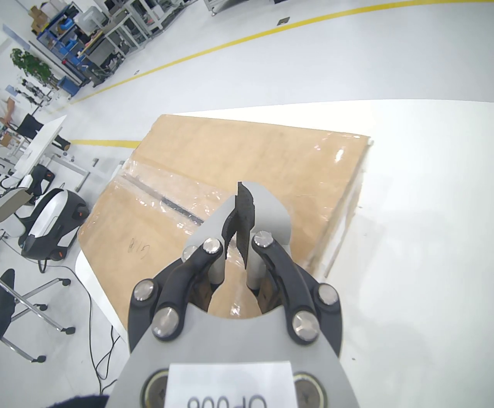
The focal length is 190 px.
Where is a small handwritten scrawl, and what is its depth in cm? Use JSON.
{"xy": [139, 245], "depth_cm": 20.7}
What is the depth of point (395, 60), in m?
1.030
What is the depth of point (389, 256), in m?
0.225
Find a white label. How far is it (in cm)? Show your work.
Position in the image: (229, 385)
Opposite edges: (166, 384), (294, 384)
Apparent size = 294 - 166 = 128 px
Actual size ≈ 3.5 cm
Distance from the camera = focal length × actual size / apparent size = 190 × 3.5 / 128 = 5.2 cm
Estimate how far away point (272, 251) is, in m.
0.081
